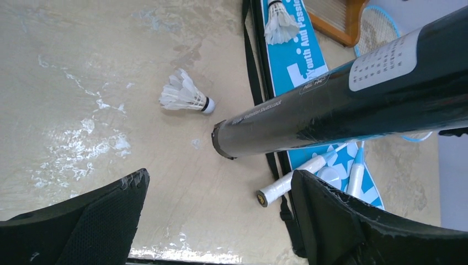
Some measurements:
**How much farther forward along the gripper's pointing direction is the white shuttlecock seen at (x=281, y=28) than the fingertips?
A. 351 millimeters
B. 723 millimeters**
A.

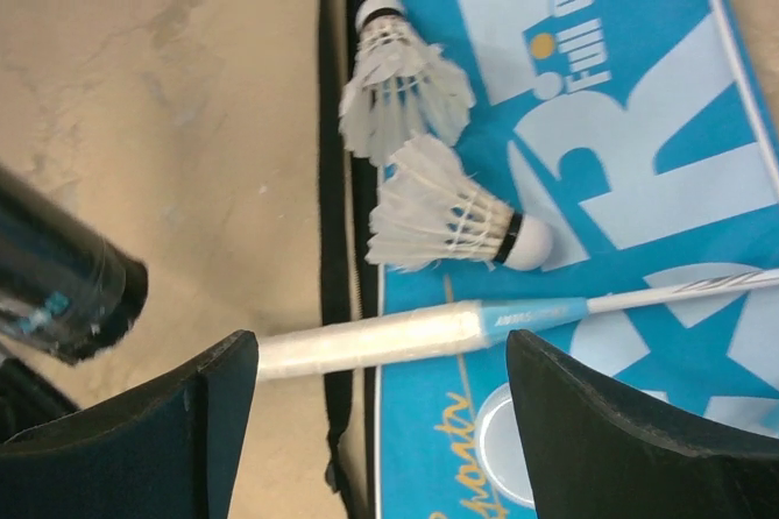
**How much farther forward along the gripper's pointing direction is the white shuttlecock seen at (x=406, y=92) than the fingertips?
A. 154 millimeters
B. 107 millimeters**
A.

